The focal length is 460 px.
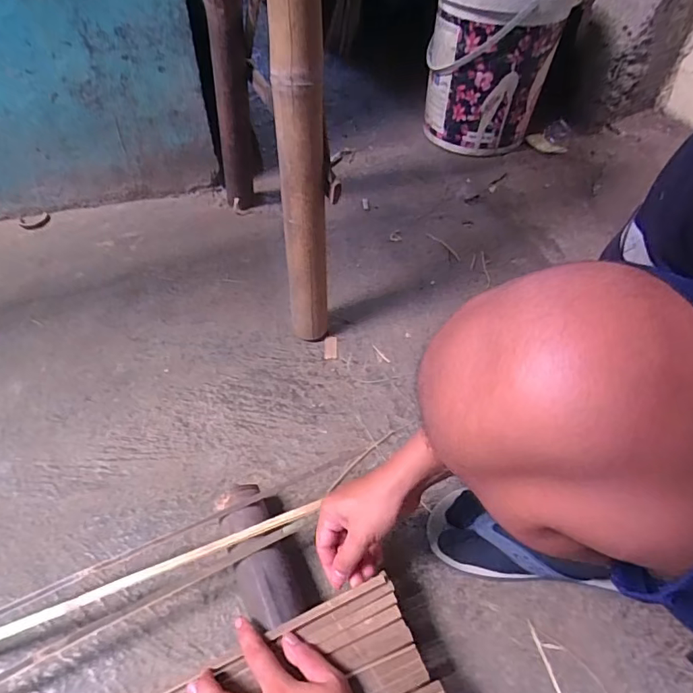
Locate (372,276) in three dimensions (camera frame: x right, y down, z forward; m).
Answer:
(0.050, -0.139, 0.910)

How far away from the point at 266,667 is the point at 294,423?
0.33 m

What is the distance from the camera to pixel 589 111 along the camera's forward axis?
51.68 inches

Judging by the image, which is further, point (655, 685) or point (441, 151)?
point (441, 151)

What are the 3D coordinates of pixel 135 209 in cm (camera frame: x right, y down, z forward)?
(-46.1, -29.9, 98.7)

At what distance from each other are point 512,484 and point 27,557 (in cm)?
60.9

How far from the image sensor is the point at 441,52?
1123 millimetres

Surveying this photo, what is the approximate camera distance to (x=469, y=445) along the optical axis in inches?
9.43

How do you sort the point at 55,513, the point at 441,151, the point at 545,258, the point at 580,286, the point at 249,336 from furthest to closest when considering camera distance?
1. the point at 441,151
2. the point at 545,258
3. the point at 249,336
4. the point at 55,513
5. the point at 580,286

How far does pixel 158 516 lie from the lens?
0.60 m

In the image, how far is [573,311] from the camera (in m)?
0.21

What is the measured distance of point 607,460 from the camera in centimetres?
20.0

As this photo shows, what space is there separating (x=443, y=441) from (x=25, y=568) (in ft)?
1.90

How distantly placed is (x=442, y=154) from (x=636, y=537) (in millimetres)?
1180

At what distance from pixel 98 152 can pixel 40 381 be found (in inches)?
18.91

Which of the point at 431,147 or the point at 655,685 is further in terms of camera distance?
the point at 431,147

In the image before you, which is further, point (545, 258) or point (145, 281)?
point (545, 258)

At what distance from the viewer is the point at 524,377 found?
0.674 ft

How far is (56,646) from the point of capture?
459 mm

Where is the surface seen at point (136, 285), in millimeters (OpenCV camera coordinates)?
(-391, -114, 842)

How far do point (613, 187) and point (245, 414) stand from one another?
1018 millimetres

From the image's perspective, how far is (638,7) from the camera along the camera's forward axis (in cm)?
112.7

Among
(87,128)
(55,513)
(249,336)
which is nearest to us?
(55,513)
